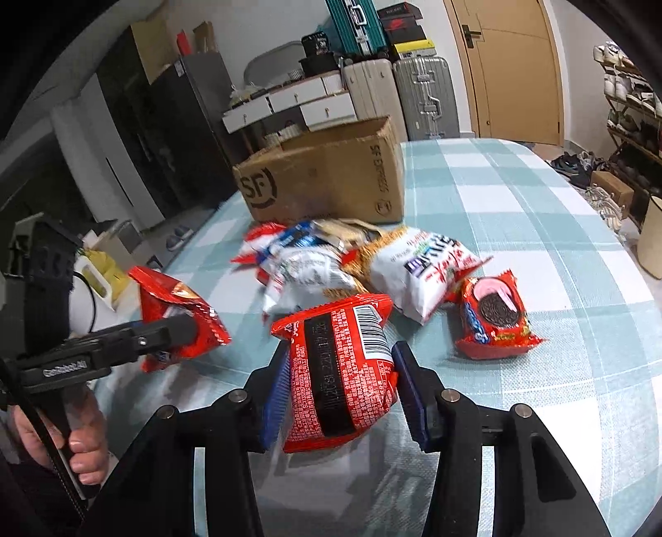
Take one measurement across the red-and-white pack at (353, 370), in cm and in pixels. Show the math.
True size: about 4.3 cm
Edges: (290, 377), (393, 366)
Size in pixels = sqrt((393 - 290)^2 + (377 - 366)^2) = 104 px
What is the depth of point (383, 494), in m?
0.107
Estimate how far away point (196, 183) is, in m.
1.965
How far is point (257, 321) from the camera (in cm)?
23.5
